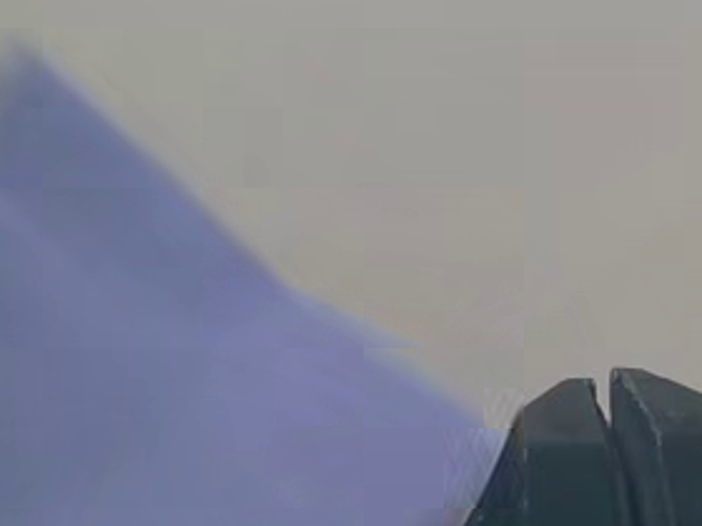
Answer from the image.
Distance of the spot at x=567, y=482 relative to the spot at x=510, y=467 (millimeters)? Tell me briefly.
=> Somewhere around 5 mm.
Find the depth of the spot at x=675, y=474. I need it in millimeters. Answer in a sentence.
=> The spot at x=675, y=474 sits about 68 mm away.
Distance from camera to the spot at x=650, y=482: does it exceed 30 mm?
=> Yes
Depth reading at the spot at x=567, y=482 (millimeters)? Tell me briefly.
=> Approximately 69 mm.
Is the gap between the camera and the spot at x=527, y=414 smaller than 55 mm?
=> No
How far does the camera sit from the spot at x=618, y=389 (millimeters)? Tell me briefly.
=> Roughly 83 mm from the viewpoint.
what depth is the spot at x=683, y=432 at
I need it in millimeters. Tell me briefly.
=> Looks like 72 mm.
